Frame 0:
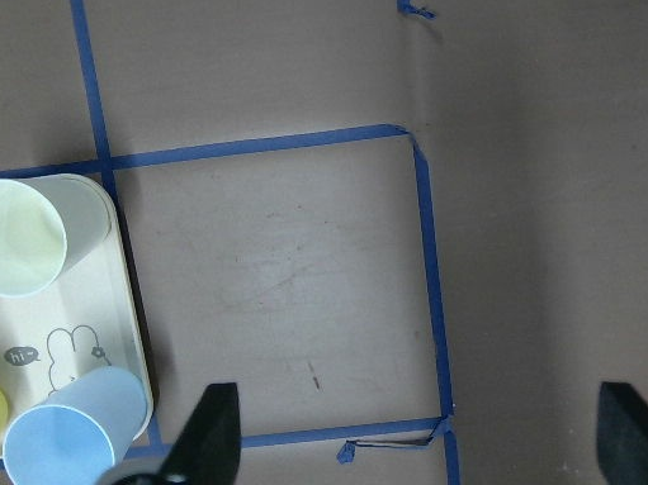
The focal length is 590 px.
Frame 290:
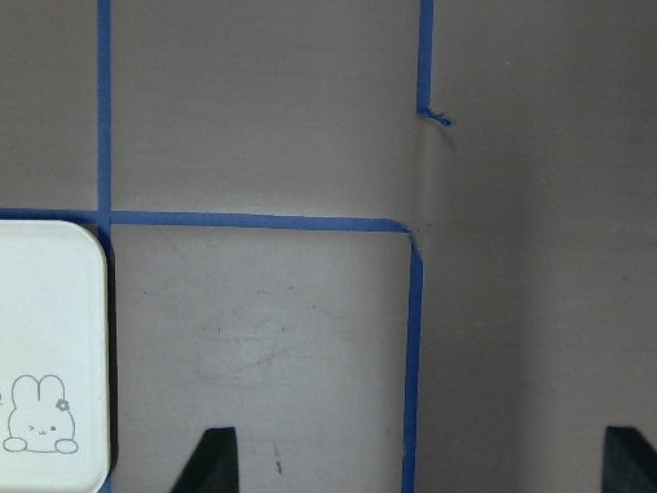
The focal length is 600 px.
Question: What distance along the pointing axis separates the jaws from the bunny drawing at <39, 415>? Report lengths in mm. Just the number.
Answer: 297

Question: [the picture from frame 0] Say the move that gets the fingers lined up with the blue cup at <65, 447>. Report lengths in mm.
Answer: 252 to the left, 175 down

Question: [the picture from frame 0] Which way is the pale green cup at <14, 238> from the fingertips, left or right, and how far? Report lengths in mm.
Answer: 297 to the left

